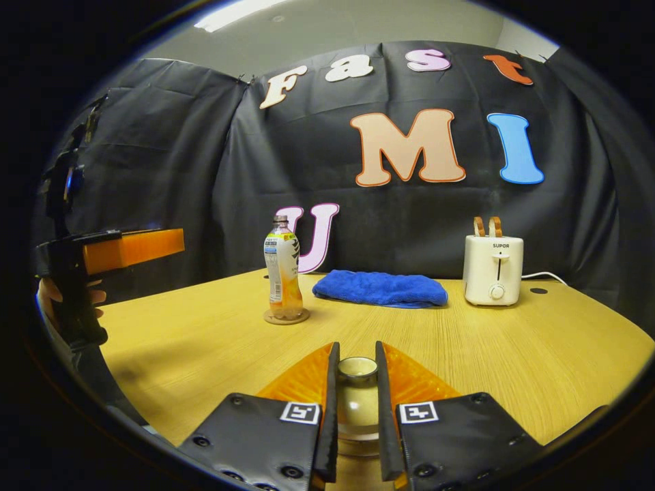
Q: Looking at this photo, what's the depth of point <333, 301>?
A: 53.6cm
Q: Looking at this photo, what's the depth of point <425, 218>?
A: 71.2cm
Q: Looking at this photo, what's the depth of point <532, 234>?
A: 51.3cm
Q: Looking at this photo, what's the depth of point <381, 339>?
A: 32.2cm
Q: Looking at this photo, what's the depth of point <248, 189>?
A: 101.8cm
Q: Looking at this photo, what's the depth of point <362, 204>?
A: 80.5cm
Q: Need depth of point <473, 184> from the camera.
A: 60.4cm
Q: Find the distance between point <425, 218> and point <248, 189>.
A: 83.1cm
